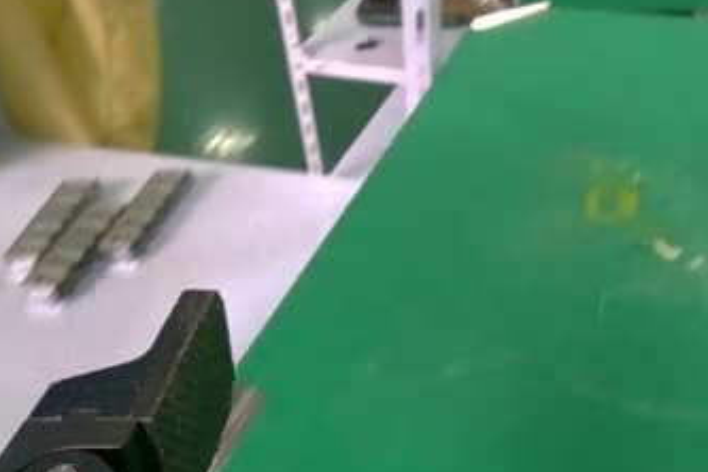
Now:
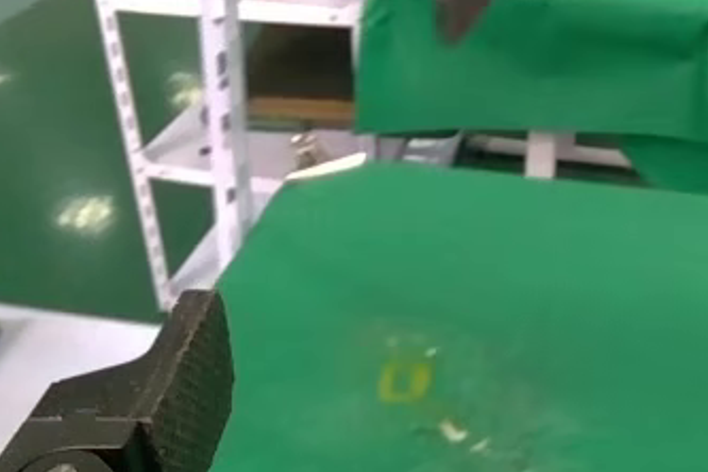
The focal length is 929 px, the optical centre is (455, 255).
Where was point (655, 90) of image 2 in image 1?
out of view
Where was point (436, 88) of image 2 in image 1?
out of view
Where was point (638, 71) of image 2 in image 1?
out of view
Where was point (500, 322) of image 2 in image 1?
out of view
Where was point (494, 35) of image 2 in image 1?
out of view
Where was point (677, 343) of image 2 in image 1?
out of view
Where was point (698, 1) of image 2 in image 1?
out of view
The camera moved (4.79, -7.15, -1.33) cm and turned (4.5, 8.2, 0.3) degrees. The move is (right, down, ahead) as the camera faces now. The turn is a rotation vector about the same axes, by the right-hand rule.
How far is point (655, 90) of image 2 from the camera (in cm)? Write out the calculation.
Same point in image 1: out of view, so can't triangulate
Estimated depth ~ 158.4 cm
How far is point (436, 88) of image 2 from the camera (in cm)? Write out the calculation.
Same point in image 1: out of view, so can't triangulate
Estimated depth ~ 157.9 cm
